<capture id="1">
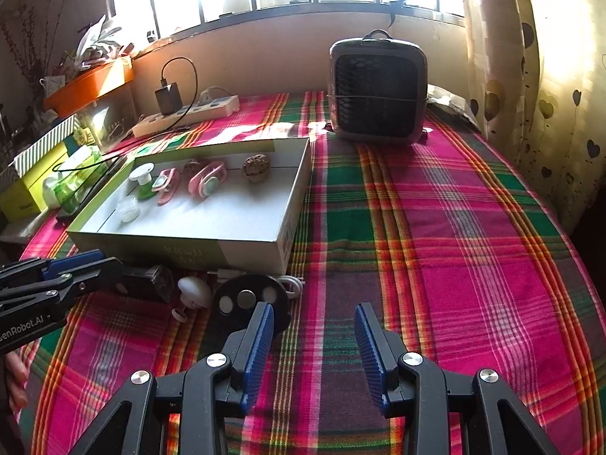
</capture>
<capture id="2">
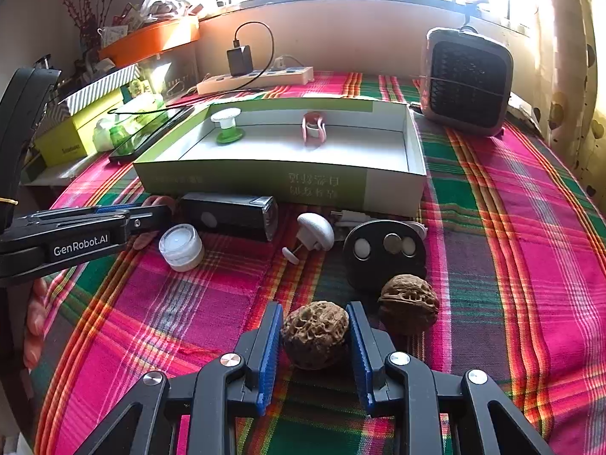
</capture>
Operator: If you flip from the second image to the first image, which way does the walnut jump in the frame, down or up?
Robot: up
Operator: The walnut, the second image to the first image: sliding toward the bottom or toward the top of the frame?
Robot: toward the top
